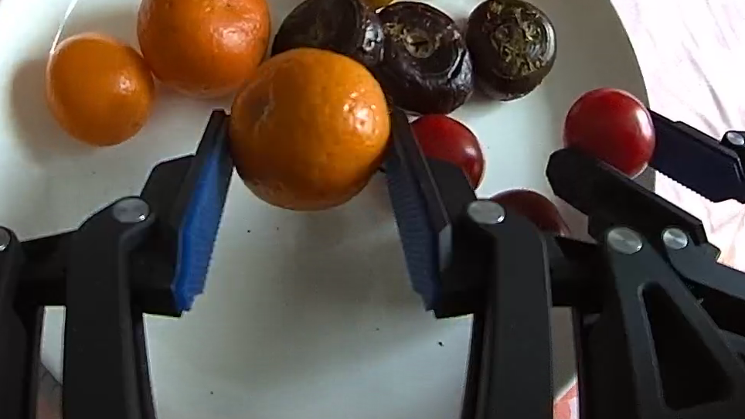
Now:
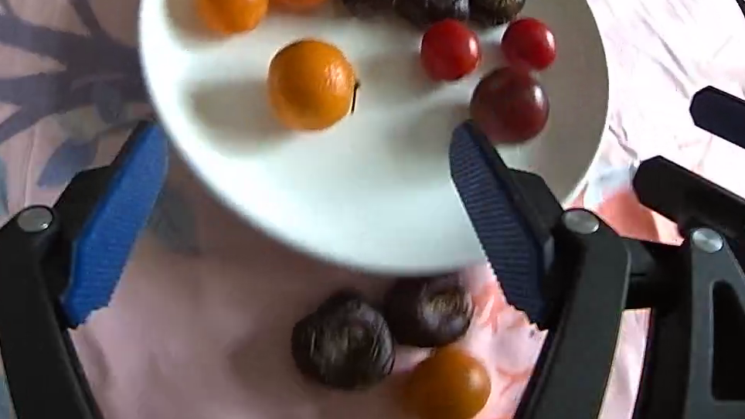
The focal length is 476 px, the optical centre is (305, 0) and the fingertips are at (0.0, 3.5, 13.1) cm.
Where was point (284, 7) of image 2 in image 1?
[178, 95]
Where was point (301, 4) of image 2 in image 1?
[206, 91]
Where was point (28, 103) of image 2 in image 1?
out of view
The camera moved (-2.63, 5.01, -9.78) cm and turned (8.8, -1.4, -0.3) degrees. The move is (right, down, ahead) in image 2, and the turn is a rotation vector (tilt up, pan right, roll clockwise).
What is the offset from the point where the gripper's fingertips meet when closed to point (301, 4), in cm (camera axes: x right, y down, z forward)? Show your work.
Match in image 1: (206, 91)
Lens distortion: small
Corrected for the turn = (206, 91) rotated by (-8.8, 1.4, 0.3) degrees = (213, 169)
Shift in y = 169 - 4 = 165 px
Pixels from centre = 169 - 0 = 169 px
Depth = (focal length * move down - pixels from centre * move ahead) / shift = (476 * 5.01 - 169 * (-9.78)) / 165 = (2384.76 - (-1652.82)) / 165 = 4037.58 / 165 = 24.5 cm
Right of the camera = (x - centre x) * depth / focal length = (301 - 305) * 24.5 / 476 = -0.2 cm
Down from the camera = (y - centre y) * depth / focal length = (4 - 0) * 24.5 / 476 = 0.2 cm
Offset = (right, down, depth) - fingertips = (-0.2, 0.2, 24.5) - (0.0, 3.5, 13.1) = (-0.2, -3.3, 11.4) cm
Between the fingers? no
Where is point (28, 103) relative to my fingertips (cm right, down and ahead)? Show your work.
Match in image 1: out of view, so can't triangulate
Depth ~ 20.8 cm
Right of the camera ~ -14.1 cm
Down from the camera ~ 5.3 cm
Offset = (right, down, depth) - fingertips = (-14.1, 5.3, 20.8) - (0.0, 3.5, 13.1) = (-14.1, 1.8, 7.7) cm
Between the fingers? no
